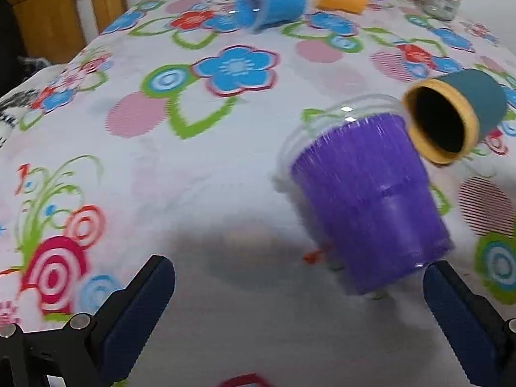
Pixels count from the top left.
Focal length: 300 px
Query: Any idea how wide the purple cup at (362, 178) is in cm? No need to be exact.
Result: 6 centimeters
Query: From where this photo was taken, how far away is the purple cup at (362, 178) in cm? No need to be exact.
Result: 13 centimeters
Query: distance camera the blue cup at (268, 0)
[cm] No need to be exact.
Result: 29 centimeters
